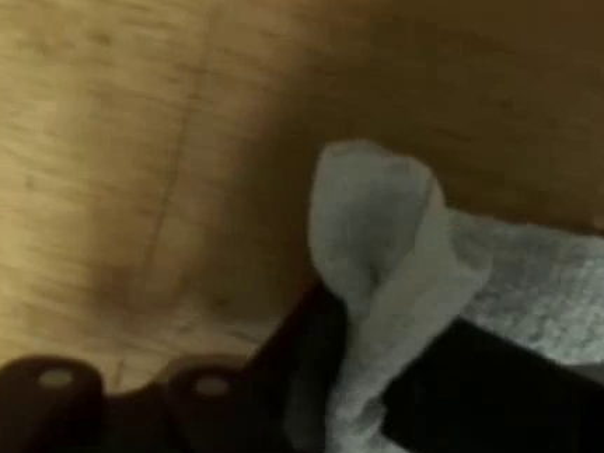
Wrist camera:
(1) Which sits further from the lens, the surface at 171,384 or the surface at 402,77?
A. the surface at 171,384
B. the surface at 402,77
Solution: B
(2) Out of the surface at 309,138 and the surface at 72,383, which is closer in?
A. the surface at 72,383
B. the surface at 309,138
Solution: A
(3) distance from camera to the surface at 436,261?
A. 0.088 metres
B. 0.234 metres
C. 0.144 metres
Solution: C
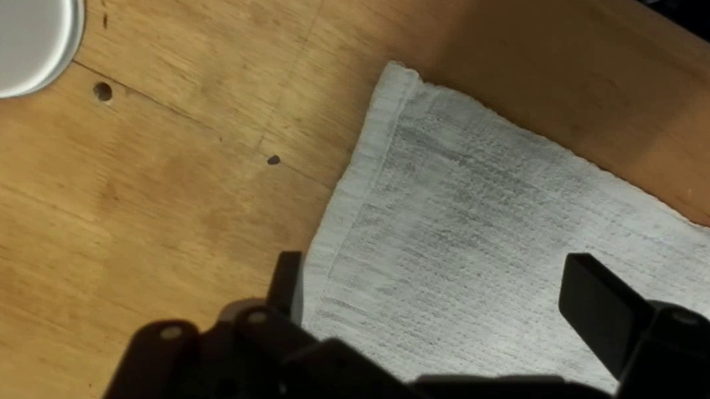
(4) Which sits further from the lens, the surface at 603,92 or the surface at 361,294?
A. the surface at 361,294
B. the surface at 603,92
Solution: A
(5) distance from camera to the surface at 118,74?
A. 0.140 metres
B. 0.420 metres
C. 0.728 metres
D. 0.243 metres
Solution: D
